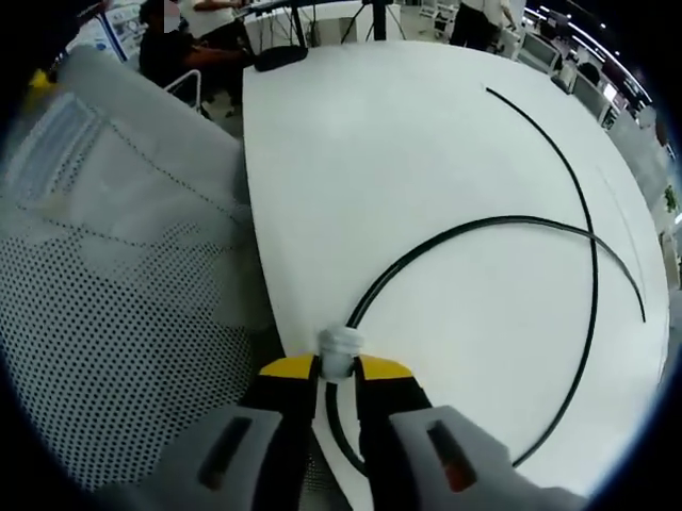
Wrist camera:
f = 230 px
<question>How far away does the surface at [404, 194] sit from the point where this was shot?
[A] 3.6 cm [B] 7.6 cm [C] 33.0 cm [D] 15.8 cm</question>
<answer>D</answer>
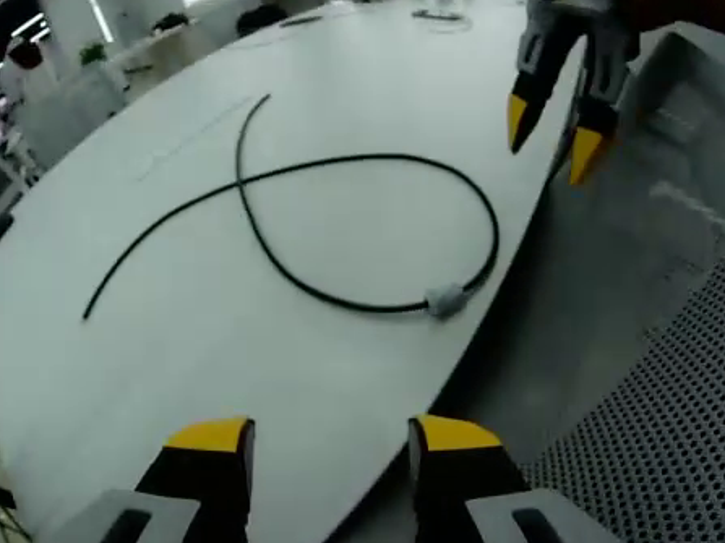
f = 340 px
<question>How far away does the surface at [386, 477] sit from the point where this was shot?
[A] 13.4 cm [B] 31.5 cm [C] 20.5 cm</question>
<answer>C</answer>
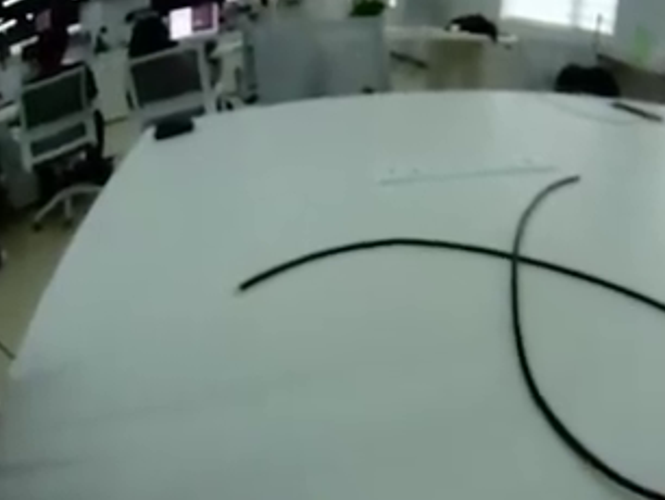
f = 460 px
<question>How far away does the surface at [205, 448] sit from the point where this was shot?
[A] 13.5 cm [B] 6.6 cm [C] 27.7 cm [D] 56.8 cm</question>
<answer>C</answer>
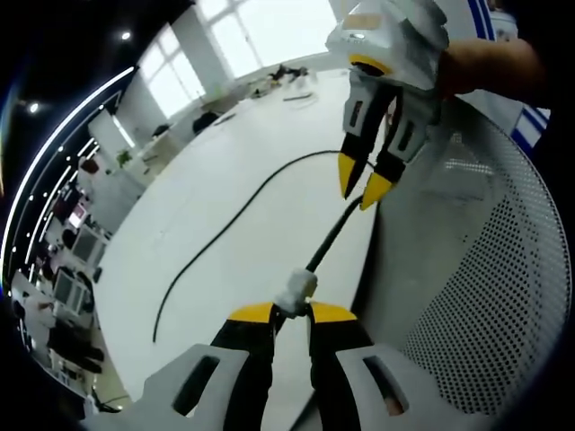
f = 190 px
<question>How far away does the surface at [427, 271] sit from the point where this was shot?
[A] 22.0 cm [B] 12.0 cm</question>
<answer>A</answer>
